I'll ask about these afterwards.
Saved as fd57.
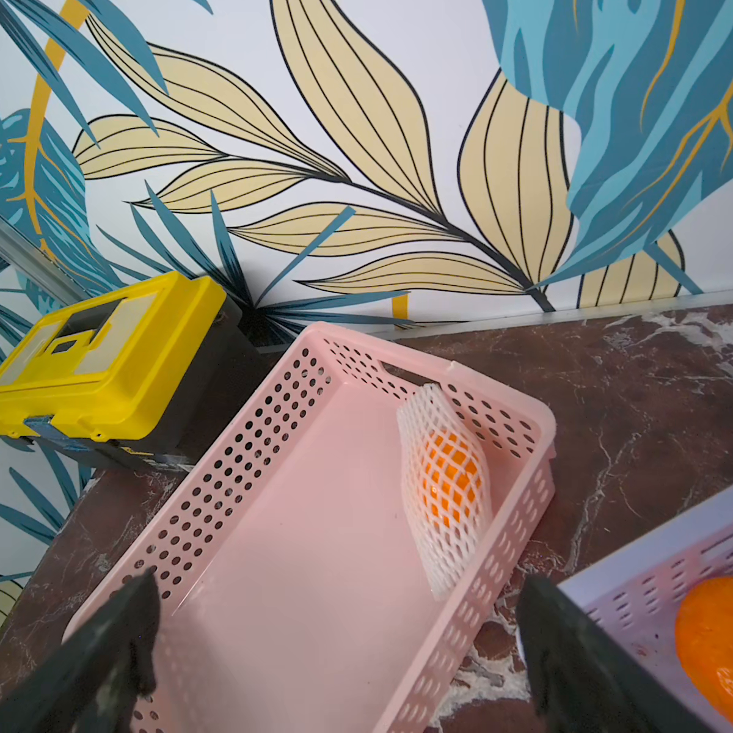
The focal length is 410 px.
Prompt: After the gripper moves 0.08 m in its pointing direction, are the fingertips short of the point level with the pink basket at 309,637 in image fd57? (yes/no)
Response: Yes.

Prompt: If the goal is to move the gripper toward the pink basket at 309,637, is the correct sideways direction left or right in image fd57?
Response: left

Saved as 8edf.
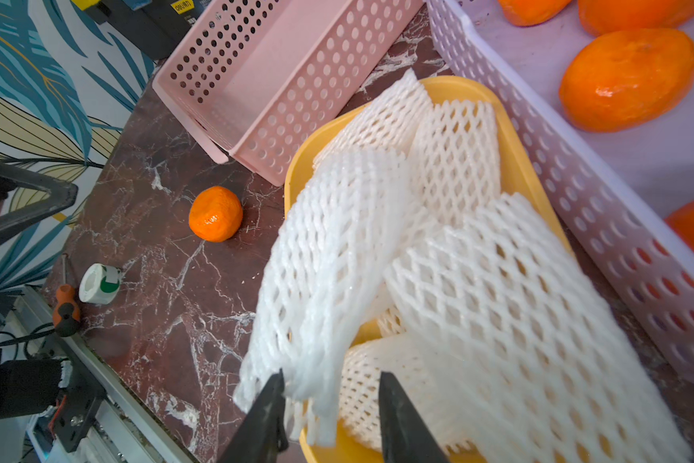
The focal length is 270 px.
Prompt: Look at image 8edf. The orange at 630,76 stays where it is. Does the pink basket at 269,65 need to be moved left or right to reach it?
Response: right

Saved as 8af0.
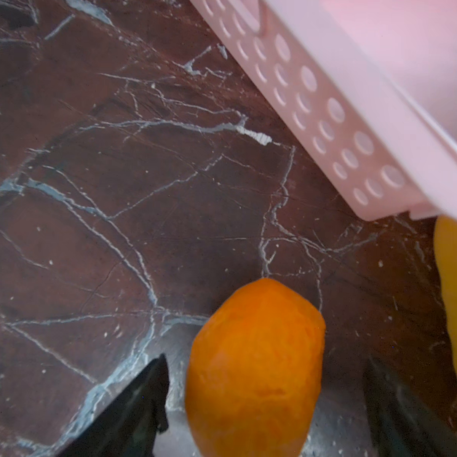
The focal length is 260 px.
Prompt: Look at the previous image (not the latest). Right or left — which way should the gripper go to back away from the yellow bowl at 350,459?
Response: left

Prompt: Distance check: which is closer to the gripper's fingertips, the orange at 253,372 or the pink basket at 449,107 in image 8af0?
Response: orange

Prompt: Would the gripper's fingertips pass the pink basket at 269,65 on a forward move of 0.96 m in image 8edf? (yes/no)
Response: Yes.

